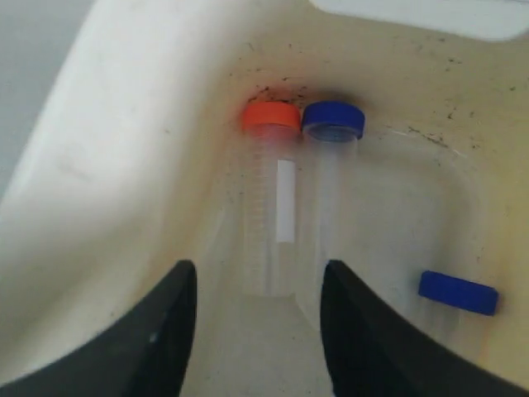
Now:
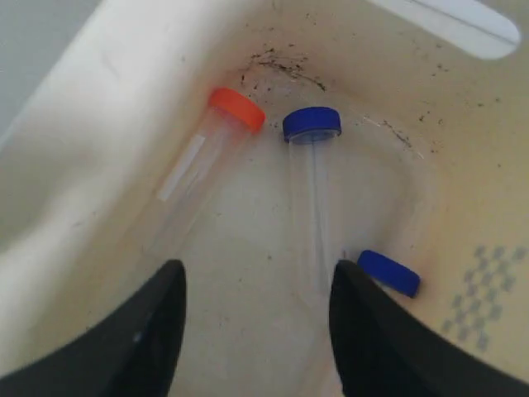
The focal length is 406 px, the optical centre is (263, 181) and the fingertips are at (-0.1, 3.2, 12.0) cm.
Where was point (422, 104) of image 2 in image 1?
[446, 102]
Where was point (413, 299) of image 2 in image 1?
[493, 317]
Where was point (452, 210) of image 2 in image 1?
[515, 208]
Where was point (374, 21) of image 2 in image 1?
[360, 32]
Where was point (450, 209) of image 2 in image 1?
[512, 208]
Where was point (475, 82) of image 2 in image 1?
[497, 67]
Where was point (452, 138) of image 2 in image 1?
[492, 129]
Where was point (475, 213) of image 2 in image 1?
out of view
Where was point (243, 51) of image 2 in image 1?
[237, 99]
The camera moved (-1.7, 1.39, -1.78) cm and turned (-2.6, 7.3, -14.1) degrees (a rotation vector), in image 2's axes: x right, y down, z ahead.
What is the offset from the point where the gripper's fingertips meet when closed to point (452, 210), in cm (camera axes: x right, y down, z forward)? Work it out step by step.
Match in image 1: (515, 208)
Lens distortion: small
With the camera's turn undone = (515, 208) rotated by (2.6, -7.3, 14.1) degrees = (437, 239)
Parallax in y = 239 - 210 = 29 px
Pixels from centre = 239 - 181 = 58 px
Depth = (focal length * move down - pixels from centre * move ahead) / parallax = (406 * 1.39 - 58 * (-1.78)) / 29 = (564.34 - (-103.24)) / 29 = 667.58 / 29 = 23.0 cm
Right of the camera = (x - centre x) * depth / focal length = (452 - 263) * 23.0 / 406 = 10.7 cm
Down from the camera = (y - centre y) * depth / focal length = (210 - 181) * 23.0 / 406 = 1.6 cm
From the fingertips = (right, down, depth) - fingertips = (10.7, 1.6, 23.0) - (-0.1, 3.2, 12.0) = (10.8, -1.6, 11.0) cm
Between the fingers? no
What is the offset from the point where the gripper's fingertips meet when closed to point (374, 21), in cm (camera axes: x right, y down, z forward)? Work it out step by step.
Match in image 1: (360, 32)
Lens distortion: small
With the camera's turn undone = (360, 32) rotated by (2.6, -7.3, 14.1) degrees = (343, 37)
Parallax in x = 343 - 374 = -31 px
Pixels from centre = 343 - 263 = 80 px
Depth = (focal length * move right - pixels from centre * move ahead) / parallax = (406 * (-1.7) - 80 * (-1.78)) / (-31) = (-690.2 - (-142.4)) / (-31) = -547.8 / (-31) = 17.7 cm
Right of the camera = (x - centre x) * depth / focal length = (374 - 263) * 17.7 / 406 = 4.8 cm
Down from the camera = (y - centre y) * depth / focal length = (21 - 181) * 17.7 / 406 = -7.0 cm
From the fingertips = (right, down, depth) - fingertips = (4.8, -7.0, 17.7) - (-0.1, 3.2, 12.0) = (4.9, -10.2, 5.7) cm
Between the fingers? no
